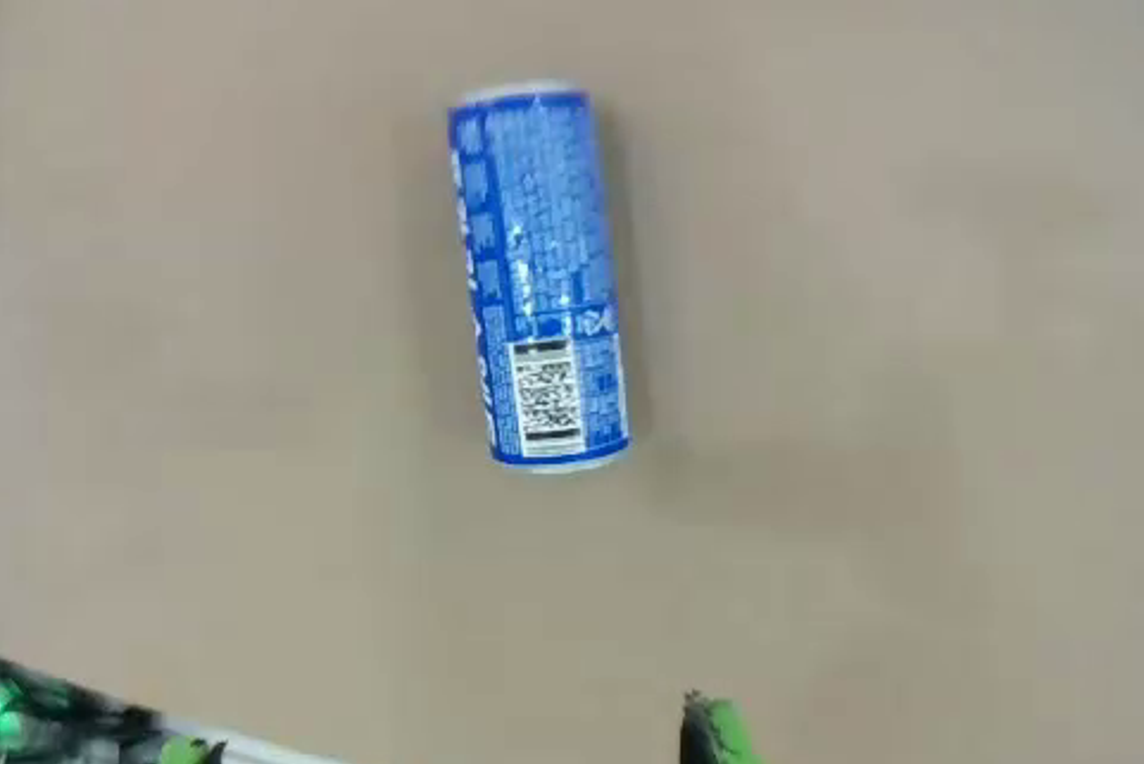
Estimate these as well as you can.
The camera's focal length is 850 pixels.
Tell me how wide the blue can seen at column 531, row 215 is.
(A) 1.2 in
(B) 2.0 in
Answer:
(B)
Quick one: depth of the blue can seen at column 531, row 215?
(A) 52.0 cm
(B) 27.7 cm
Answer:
(B)
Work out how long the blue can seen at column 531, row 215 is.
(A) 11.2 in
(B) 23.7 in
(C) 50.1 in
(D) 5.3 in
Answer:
(D)
